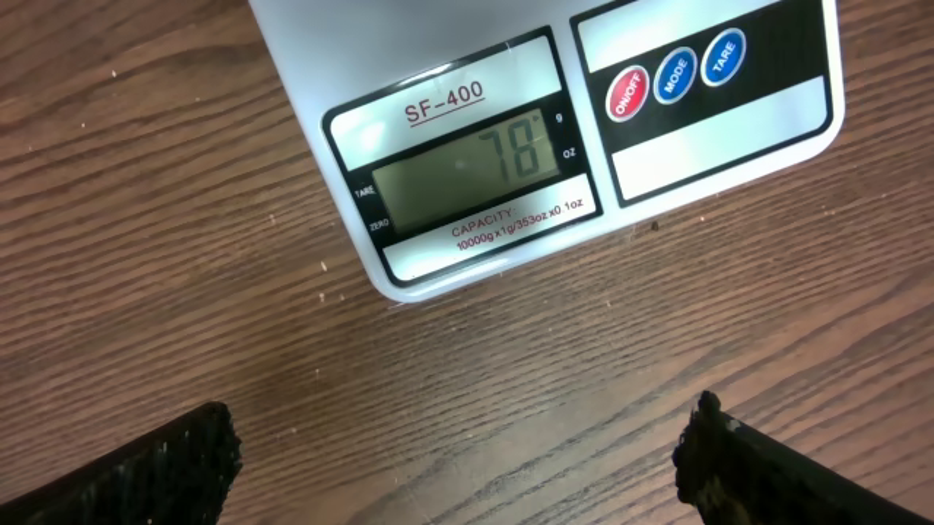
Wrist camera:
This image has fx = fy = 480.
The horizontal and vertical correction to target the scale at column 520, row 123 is 1.5 cm right and 4.9 cm up.
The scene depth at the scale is 13.5 cm.
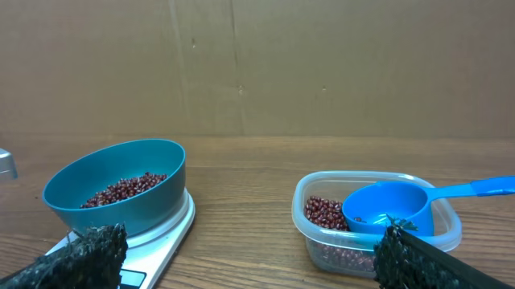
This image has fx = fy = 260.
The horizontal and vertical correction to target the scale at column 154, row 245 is 12.2 cm left and 17.2 cm down.
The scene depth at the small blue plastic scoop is 30.1 cm.
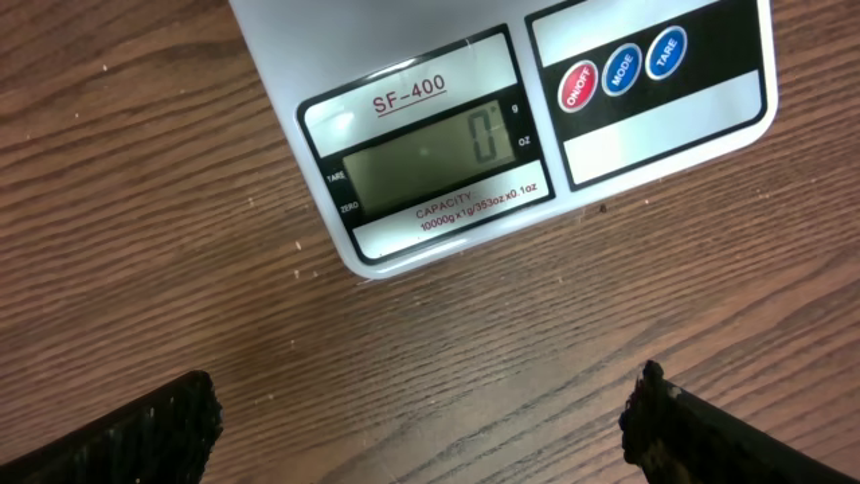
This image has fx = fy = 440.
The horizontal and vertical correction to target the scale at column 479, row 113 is 1.5 cm right and 4.9 cm up.
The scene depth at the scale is 13.5 cm.
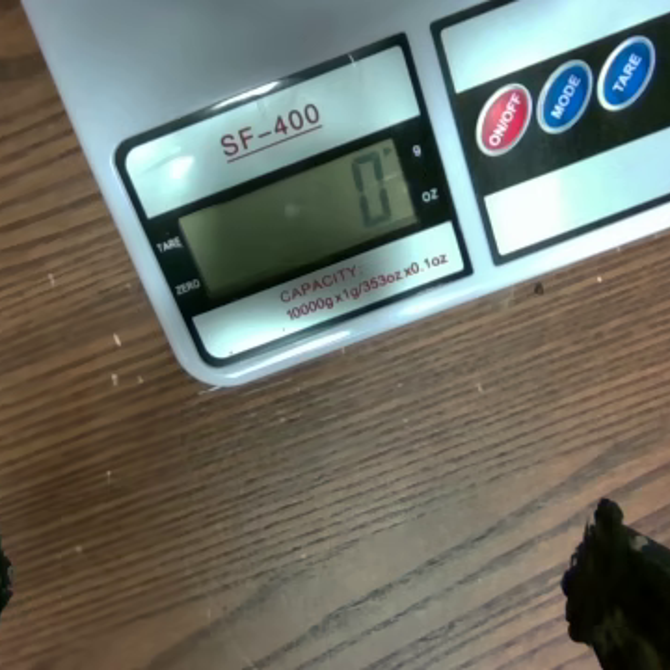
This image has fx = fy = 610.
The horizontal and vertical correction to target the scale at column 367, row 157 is 1.5 cm right and 4.9 cm up.
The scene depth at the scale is 13.5 cm.
